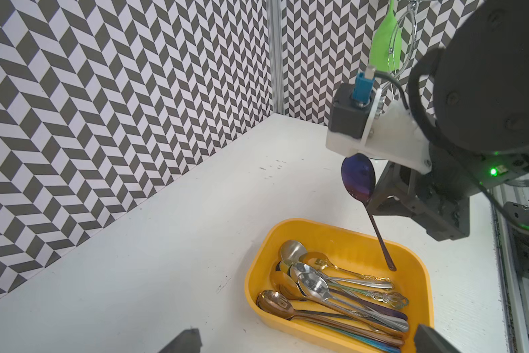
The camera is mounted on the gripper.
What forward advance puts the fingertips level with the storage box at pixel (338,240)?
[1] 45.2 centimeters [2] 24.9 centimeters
[2] 24.9 centimeters
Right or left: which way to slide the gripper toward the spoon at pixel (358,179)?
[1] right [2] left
[1] right
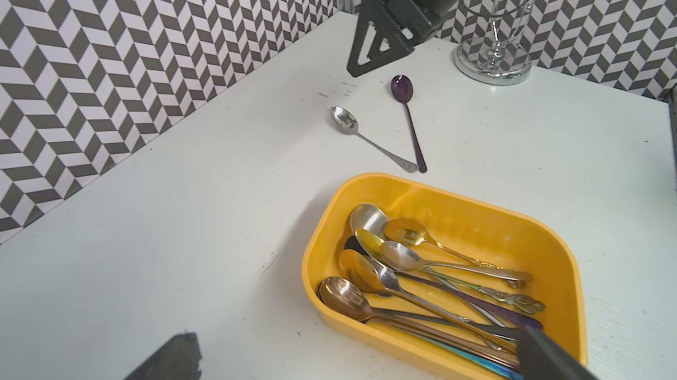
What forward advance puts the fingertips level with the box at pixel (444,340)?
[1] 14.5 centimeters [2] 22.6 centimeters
[1] 14.5 centimeters
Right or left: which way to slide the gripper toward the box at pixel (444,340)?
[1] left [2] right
[2] right
